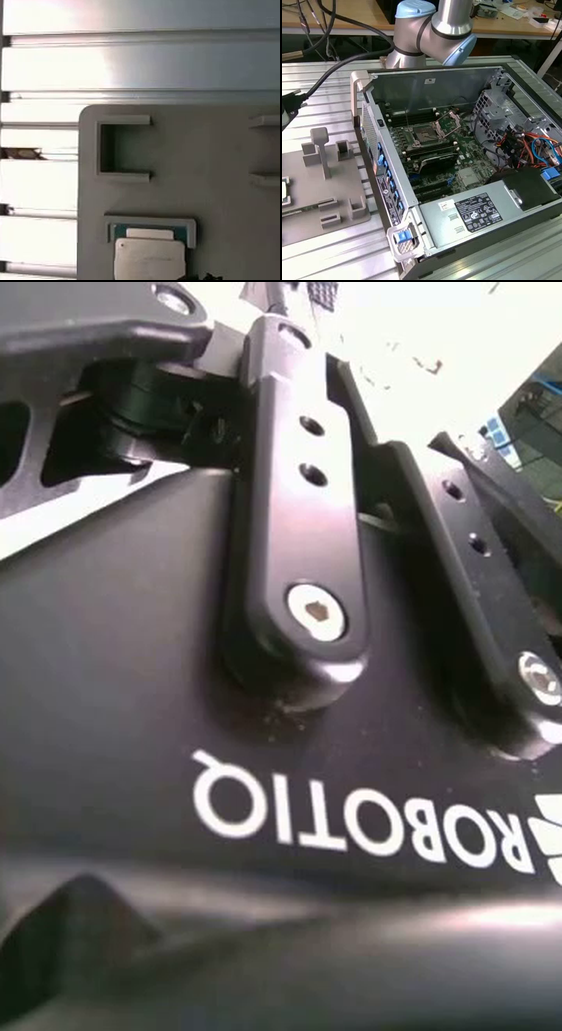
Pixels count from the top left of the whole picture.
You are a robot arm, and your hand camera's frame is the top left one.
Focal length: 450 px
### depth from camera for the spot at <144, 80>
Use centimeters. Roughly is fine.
Roughly 30 cm

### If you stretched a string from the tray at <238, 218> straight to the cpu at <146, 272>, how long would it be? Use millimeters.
Roughly 66 mm

